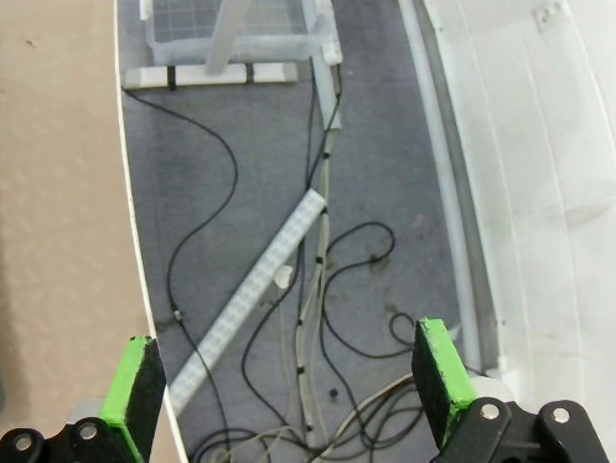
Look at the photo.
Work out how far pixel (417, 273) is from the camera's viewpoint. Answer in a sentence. The distance from the camera to pixel (417, 273) is 136 cm.
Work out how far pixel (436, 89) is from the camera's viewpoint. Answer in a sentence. The distance from the camera to pixel (436, 89) is 141 cm.
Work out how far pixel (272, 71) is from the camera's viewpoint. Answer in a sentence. The distance from the camera to pixel (272, 71) is 128 cm.
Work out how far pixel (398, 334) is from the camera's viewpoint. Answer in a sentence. The distance from the camera to pixel (398, 334) is 131 cm.
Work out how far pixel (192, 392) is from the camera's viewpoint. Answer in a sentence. The distance from the camera to pixel (192, 392) is 112 cm.
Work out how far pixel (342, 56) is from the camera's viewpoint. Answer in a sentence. The distance from the camera to pixel (342, 56) is 138 cm.
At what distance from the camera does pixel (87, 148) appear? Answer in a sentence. The scene depth at pixel (87, 148) is 30 cm.
